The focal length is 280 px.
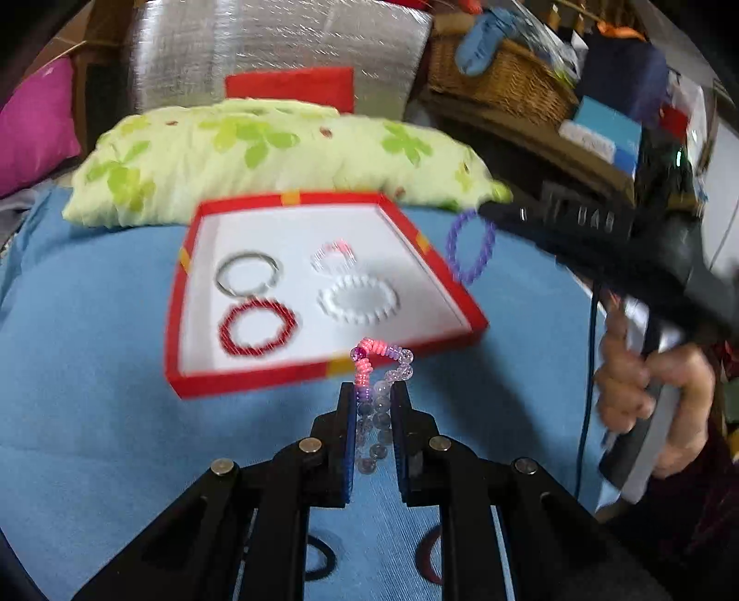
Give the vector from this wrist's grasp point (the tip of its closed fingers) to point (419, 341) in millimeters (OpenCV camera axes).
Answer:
(39, -16, 83)

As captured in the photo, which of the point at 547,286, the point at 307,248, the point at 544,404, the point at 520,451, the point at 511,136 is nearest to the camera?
the point at 520,451

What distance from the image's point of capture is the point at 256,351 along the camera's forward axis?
202 millimetres

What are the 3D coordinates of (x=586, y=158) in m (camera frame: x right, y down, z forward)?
(0.436, -0.318, 0.375)

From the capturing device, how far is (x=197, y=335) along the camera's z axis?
0.20 meters

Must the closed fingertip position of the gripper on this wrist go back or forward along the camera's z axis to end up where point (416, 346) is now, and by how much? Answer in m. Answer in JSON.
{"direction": "forward", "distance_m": 0.086}

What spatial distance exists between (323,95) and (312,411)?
0.89 meters

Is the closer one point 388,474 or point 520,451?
point 388,474

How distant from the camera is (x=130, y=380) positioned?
0.528ft

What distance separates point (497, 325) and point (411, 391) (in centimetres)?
14.4

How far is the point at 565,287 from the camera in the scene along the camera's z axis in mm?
413

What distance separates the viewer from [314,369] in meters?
0.19

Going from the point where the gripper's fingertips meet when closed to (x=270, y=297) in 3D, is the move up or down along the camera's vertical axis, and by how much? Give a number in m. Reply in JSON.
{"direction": "up", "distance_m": 0.052}

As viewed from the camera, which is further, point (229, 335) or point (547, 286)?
point (547, 286)

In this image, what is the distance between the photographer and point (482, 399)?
0.728ft

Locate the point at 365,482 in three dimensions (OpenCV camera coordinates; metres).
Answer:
(-0.003, 0.106, 0.160)

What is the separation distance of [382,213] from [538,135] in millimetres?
451

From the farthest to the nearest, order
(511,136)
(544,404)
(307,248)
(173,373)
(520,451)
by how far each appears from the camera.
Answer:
(511,136)
(307,248)
(544,404)
(520,451)
(173,373)

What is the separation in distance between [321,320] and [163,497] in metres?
0.19

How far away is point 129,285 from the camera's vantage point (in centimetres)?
22.2

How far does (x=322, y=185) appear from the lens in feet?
1.18

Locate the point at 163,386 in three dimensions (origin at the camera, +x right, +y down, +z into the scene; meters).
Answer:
(-0.155, 0.052, 0.168)

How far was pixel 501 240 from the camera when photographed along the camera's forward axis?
18.28 inches

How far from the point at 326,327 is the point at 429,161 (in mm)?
346

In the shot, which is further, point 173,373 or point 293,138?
point 293,138

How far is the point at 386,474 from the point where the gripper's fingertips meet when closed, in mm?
78

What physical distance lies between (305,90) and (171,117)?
51.3 centimetres
